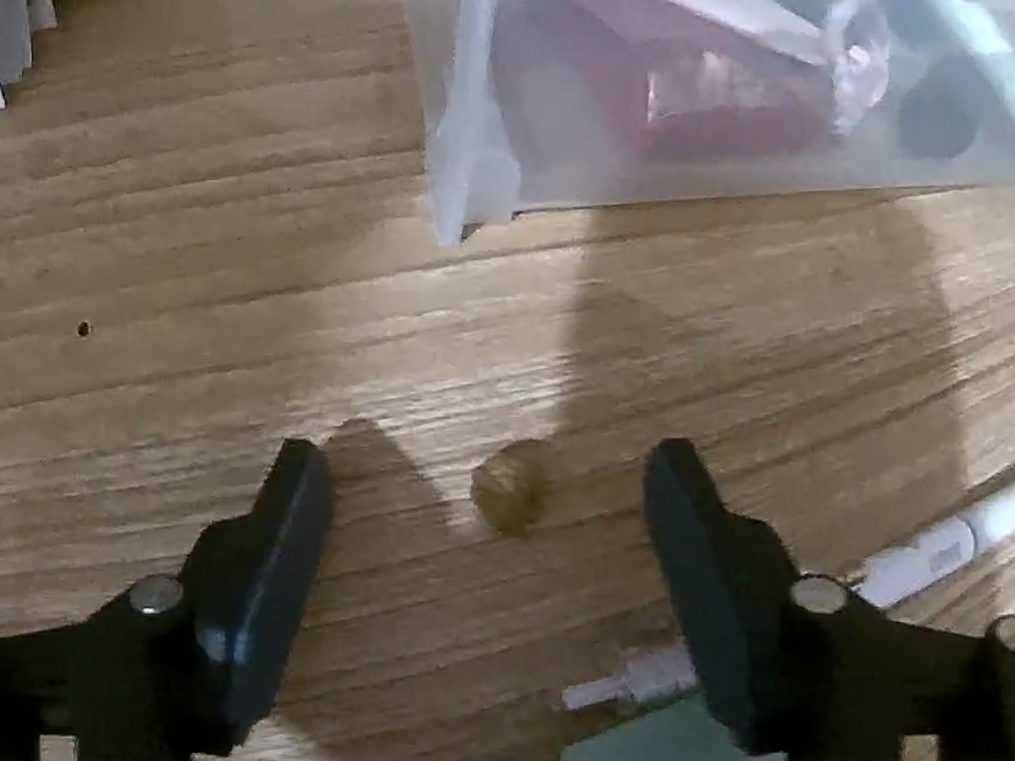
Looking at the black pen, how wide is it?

I don't see a black pen.

How wide do my fingers need to spread to hold the small brown bead?

1.5 cm

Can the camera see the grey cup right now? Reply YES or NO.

NO

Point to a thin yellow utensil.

I'd need a view that shows the thin yellow utensil, and this one doesn't.

